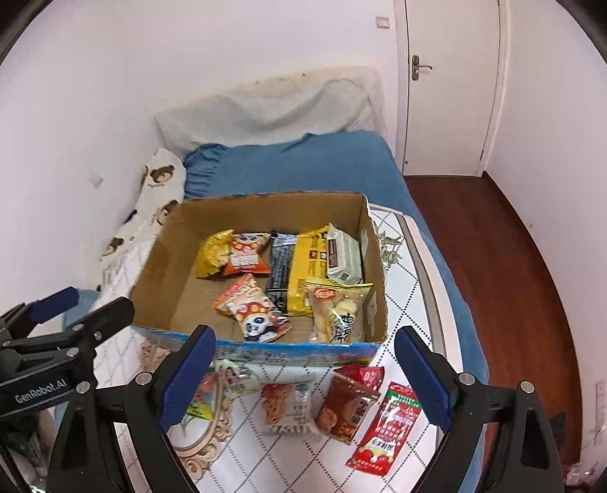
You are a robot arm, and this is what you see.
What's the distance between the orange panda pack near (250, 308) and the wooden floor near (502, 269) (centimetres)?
I get 154.8 centimetres.

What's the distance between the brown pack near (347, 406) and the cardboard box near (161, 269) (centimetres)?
I get 32.2 centimetres.

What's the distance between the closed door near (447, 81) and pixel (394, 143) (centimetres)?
I get 62.3 centimetres.

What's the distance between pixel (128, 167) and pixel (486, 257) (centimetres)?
I get 224.2 centimetres.

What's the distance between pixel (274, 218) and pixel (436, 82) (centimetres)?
I get 153.7 centimetres.

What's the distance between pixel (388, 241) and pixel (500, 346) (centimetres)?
I get 109.3 centimetres.

